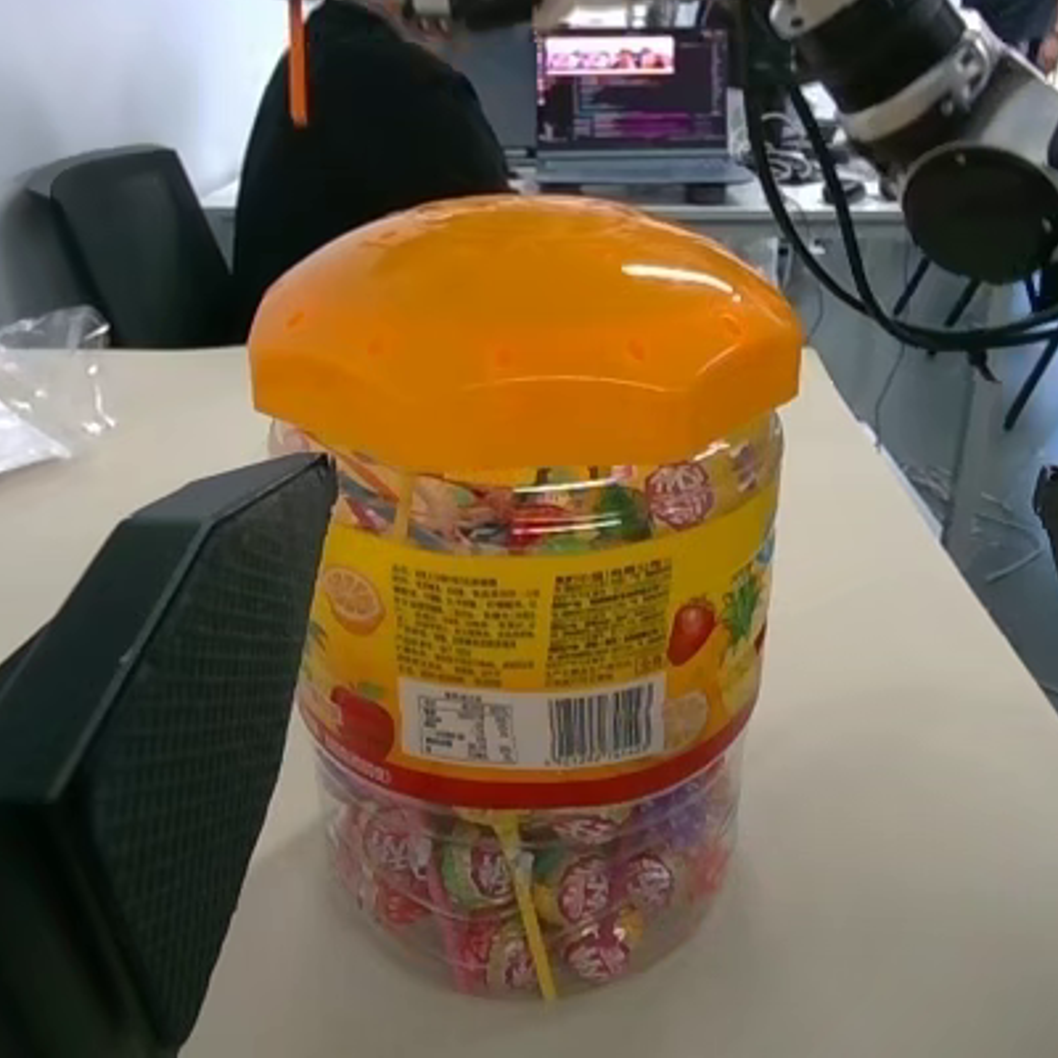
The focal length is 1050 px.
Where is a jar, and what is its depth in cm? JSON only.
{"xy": [530, 585], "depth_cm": 22.6}
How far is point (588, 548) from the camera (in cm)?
22.5
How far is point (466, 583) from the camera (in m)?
0.227
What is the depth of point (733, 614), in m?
0.253
